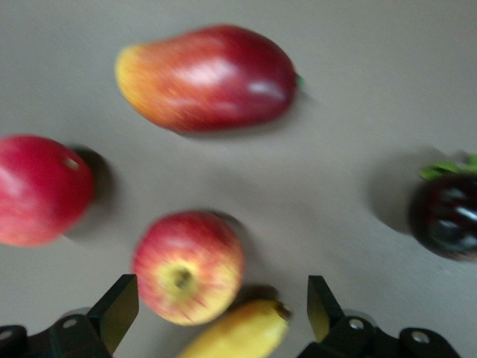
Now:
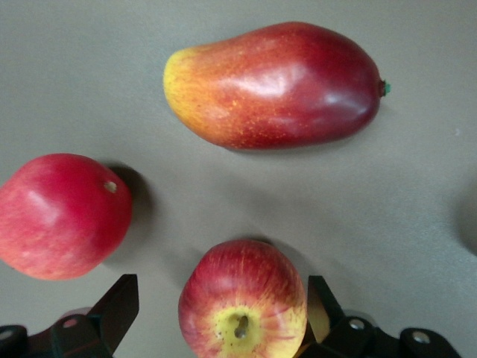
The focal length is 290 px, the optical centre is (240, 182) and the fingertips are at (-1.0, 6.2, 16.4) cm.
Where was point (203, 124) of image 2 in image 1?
[148, 110]
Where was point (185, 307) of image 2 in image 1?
[137, 264]
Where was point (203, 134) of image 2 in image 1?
[150, 119]
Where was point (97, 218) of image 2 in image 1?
[59, 190]
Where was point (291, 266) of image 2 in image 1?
[229, 231]
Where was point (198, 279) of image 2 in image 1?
[146, 240]
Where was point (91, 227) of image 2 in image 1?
[53, 198]
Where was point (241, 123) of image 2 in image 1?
[179, 108]
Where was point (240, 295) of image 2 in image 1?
[181, 252]
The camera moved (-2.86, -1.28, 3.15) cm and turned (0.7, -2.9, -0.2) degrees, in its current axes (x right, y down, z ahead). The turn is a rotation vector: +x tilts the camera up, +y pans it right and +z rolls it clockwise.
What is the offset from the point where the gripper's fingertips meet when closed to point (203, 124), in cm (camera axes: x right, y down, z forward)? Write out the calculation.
Match in image 1: (148, 110)
Lens distortion: small
With the camera's turn undone = (148, 110) rotated by (-0.7, 2.9, 0.2) degrees = (164, 114)
Parallax in x = 164 − 203 = -39 px
Pixels from centre = 164 − 240 = -76 px
Depth = (focal length × move right − pixels from centre × move ahead) / parallax = (290 × (-2.86) − (-76) × 3.15) / (-39) = (-829.4 − (-239.4)) / (-39) = -590 / (-39) = 15.1 cm
Right of the camera = (x − centre x) × depth / focal length = (203 − 240) × 15.1 / 290 = -1.9 cm
Down from the camera = (y − centre y) × depth / focal length = (124 − 182) × 15.1 / 290 = -3.0 cm
Offset = (right, down, depth) − fingertips = (-1.9, -3.0, 15.1) − (-1.0, 6.2, 16.4) = (-0.9, -9.2, -1.3) cm
Would the fingertips close on that exact spot? no
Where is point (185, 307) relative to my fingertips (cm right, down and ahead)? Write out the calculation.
Match in image 1: (137, 264)
Lens distortion: small
With the camera's turn undone = (137, 264) rotated by (-0.7, 2.9, 0.2) degrees = (153, 266)
Parallax in y = 266 − 307 = -41 px
Pixels from centre = 266 − 182 = 84 px
Depth = (focal length × move down − pixels from centre × move ahead) / parallax = (290 × (-1.28) − 84 × 3.15) / (-41) = (-371.2 − 264.6) / (-41) = -635.8 / (-41) = 15.5 cm
Right of the camera = (x − centre x) × depth / focal length = (185 − 240) × 15.5 / 290 = -2.9 cm
Down from the camera = (y − centre y) × depth / focal length = (307 − 182) × 15.5 / 290 = 6.7 cm
Offset = (right, down, depth) − fingertips = (-2.9, 6.7, 15.5) − (-1.0, 6.2, 16.4) = (-1.9, 0.5, -0.9) cm
Would the fingertips close on that exact spot? yes
